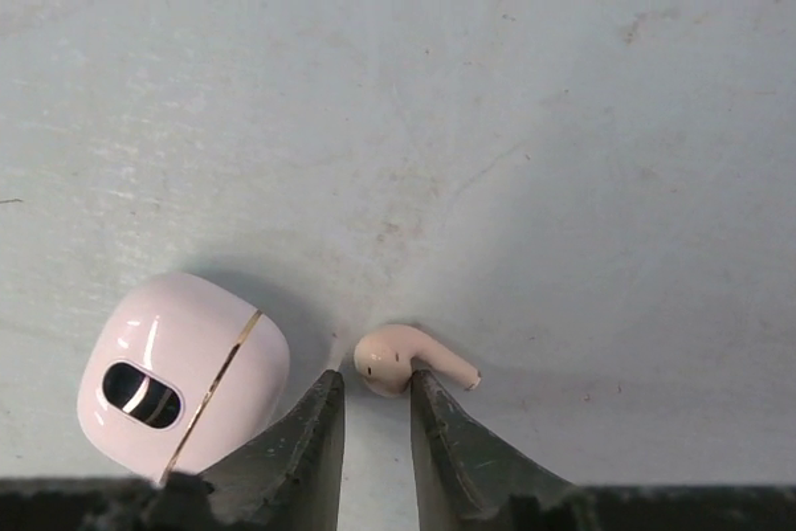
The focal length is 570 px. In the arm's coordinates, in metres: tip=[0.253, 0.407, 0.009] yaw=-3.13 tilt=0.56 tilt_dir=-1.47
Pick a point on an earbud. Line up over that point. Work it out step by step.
Earbud: at (398, 344)
Spot straight below the gripper: (374, 381)
Offset right in the picture ≈ 0.006 m
Offset up in the picture ≈ 0.010 m
Picture right, in the arm's axes = (cos(yaw), sin(yaw)) = (cos(-3.13), sin(-3.13)) = (-1.000, -0.012)
Picture up, in the arm's axes = (-sin(yaw), cos(yaw)) = (0.012, -1.000)
Move = offset right × picture right + offset up × picture up = 0.006 × (-1.000, -0.012) + 0.010 × (0.012, -1.000) = (-0.006, -0.010) m
New position = tip + move = (0.253, 0.407) + (-0.006, -0.010) = (0.247, 0.397) m
Distance to move = √((-0.006)² + (-0.010)²) = 0.012 m
Lined up before moving (within 0.02 m)? 0.012 < 0.02, so yes
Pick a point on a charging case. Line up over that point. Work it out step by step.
Charging case: at (183, 384)
Spot straight below the gripper: (374, 381)
Offset right in the picture ≈ -0.041 m
Offset up in the picture ≈ 0.008 m
Picture right, in the arm's axes = (cos(yaw), sin(yaw)) = (cos(-3.13), sin(-3.13)) = (-1.000, -0.012)
Picture up, in the arm's axes = (-sin(yaw), cos(yaw)) = (0.012, -1.000)
Move = offset right × picture right + offset up × picture up = -0.041 × (-1.000, -0.012) + 0.008 × (0.012, -1.000) = (0.041, -0.008) m
New position = tip + move = (0.253, 0.407) + (0.041, -0.008) = (0.294, 0.399) m
Distance to move = √(0.041² + (-0.008)²) = 0.042 m
Lined up before moving (within 0.02 m)? 0.042 ≥ 0.02, so no
